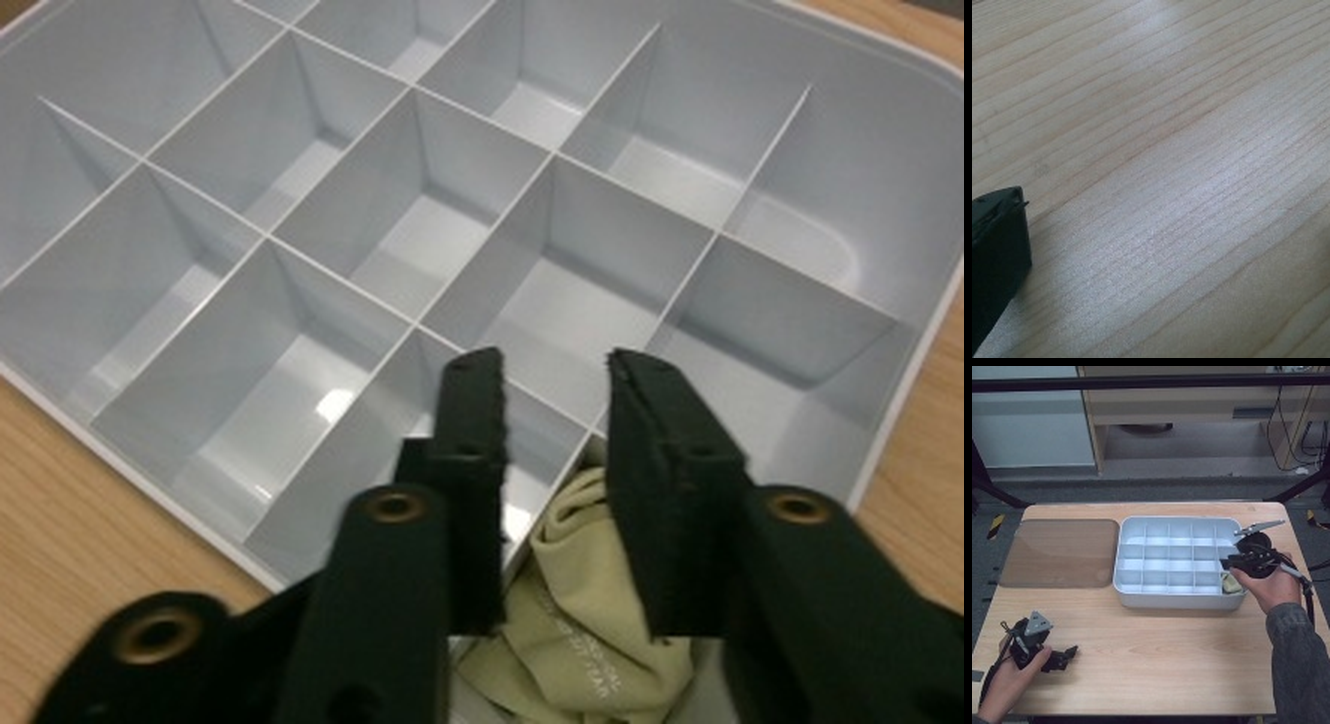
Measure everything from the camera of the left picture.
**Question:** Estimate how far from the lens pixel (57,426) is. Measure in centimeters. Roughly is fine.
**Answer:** around 26 centimeters

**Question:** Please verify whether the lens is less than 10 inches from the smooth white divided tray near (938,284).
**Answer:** yes

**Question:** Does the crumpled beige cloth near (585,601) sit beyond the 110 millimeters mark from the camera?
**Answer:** yes

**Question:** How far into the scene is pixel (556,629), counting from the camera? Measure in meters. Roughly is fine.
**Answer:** around 0.19 meters

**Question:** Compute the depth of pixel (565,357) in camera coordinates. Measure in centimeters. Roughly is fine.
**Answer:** around 25 centimeters

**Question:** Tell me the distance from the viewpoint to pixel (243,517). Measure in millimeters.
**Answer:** around 223 millimeters

